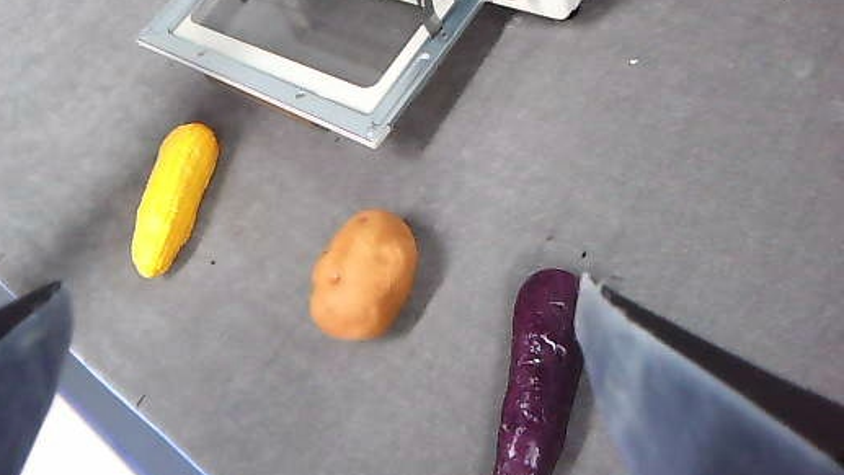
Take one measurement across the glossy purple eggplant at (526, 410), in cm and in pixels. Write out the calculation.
Actual size ≈ 3.7 cm
Opposite edges: (501, 407), (569, 417)
Apparent size = √((569 - 501)² + (417 - 407)²) = 69 px
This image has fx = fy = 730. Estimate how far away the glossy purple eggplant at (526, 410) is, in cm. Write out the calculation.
Depth = focal length × actual size / apparent size = 730 × 3.7 / 69 = 39.1 cm
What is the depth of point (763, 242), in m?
0.442
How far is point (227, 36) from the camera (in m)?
0.662
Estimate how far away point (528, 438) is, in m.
0.405
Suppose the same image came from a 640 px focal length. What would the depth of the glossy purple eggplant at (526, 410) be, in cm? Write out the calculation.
Depth = focal length × actual size / apparent size = 640 × 3.7 / 69 = 34.3 cm
